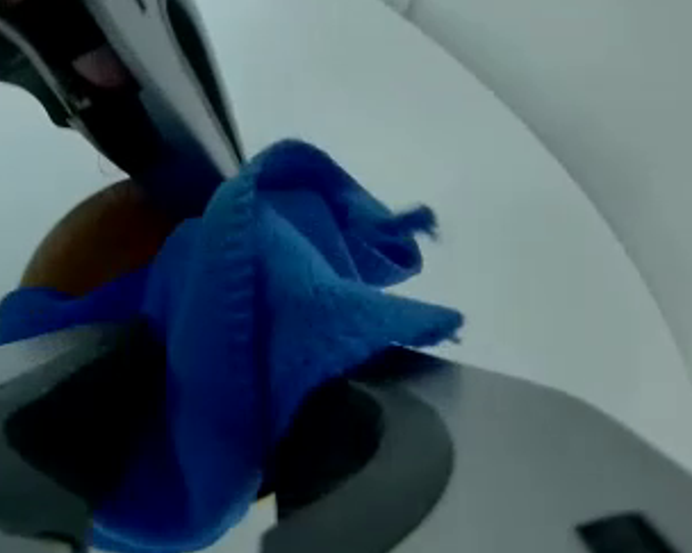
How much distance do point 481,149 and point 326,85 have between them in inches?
6.19

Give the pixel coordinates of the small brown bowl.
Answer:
(89, 240)

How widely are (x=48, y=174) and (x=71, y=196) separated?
0.024 meters

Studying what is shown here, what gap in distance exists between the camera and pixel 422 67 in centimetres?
35.5

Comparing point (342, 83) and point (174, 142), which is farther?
point (342, 83)

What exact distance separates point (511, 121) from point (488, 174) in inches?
4.14

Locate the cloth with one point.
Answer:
(260, 299)

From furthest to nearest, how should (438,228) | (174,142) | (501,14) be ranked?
(501,14)
(438,228)
(174,142)

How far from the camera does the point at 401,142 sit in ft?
0.946

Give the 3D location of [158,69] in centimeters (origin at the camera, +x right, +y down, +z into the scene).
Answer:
(-4.5, -5.1, 6.6)

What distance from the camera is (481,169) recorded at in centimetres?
31.0

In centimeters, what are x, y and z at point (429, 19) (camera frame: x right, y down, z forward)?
(15.3, -35.5, 43.8)

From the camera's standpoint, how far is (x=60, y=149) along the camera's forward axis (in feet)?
0.483

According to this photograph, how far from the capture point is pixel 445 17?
0.422 metres

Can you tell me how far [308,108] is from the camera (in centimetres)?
26.6

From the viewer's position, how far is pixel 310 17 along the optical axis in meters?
0.334

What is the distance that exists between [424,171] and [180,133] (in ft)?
0.770

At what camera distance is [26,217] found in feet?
0.422
